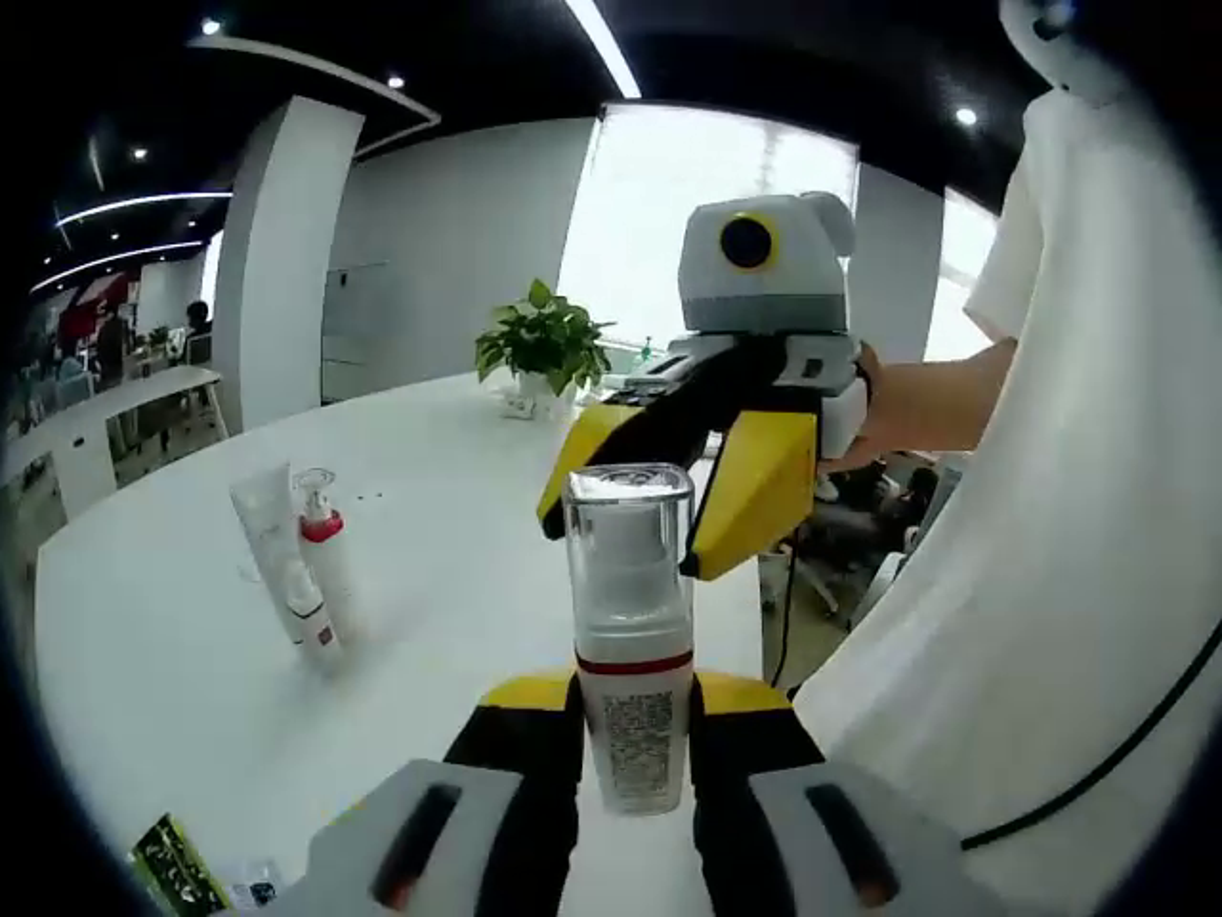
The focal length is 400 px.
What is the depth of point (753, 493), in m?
0.080
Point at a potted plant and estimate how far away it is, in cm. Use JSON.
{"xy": [545, 342], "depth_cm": 97.6}
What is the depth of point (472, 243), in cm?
227.2
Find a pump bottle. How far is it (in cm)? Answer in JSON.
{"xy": [631, 650], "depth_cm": 8.6}
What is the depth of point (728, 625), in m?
0.443
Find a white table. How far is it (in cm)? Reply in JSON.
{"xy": [438, 574], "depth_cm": 43.1}
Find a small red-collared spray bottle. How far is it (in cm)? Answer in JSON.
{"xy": [321, 564], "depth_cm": 26.6}
